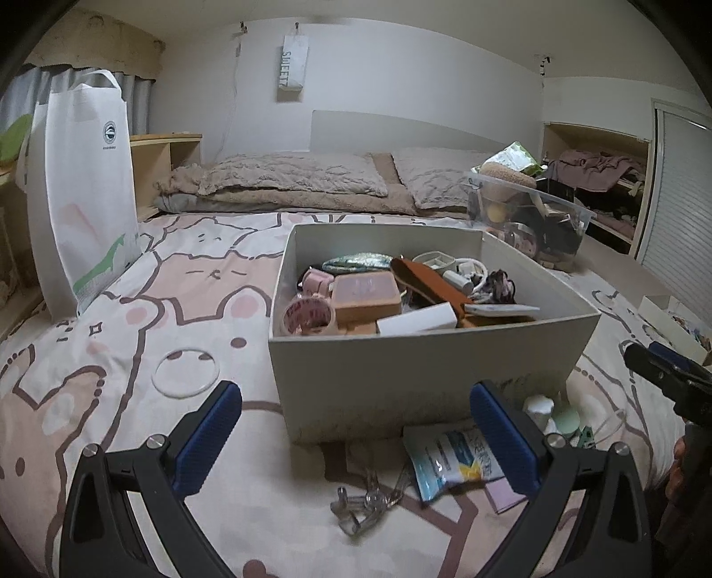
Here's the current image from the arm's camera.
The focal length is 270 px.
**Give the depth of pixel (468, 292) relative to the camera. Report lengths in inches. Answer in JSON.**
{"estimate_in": 12.2}

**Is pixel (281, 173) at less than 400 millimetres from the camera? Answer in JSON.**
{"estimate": false}

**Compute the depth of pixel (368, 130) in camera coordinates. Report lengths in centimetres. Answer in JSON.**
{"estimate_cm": 112.8}

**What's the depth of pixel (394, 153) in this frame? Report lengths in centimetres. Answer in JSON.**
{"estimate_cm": 111.1}

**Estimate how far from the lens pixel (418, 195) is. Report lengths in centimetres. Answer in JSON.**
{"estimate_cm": 92.9}

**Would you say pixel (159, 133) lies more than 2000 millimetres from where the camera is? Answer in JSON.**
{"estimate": false}

